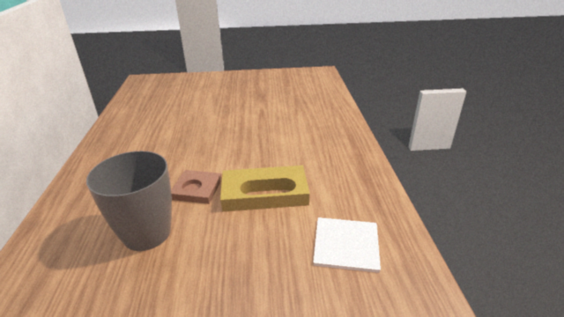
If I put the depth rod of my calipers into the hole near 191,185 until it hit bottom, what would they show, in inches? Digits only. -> 0.4
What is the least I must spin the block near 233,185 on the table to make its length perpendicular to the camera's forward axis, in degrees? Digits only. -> 5
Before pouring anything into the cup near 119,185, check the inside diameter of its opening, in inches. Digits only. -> 3.8
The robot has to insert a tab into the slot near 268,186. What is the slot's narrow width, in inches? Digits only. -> 1.5
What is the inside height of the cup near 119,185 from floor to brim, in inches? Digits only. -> 4.2
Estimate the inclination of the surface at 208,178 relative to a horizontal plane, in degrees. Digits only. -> 0
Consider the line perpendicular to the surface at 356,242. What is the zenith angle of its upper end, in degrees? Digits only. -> 0
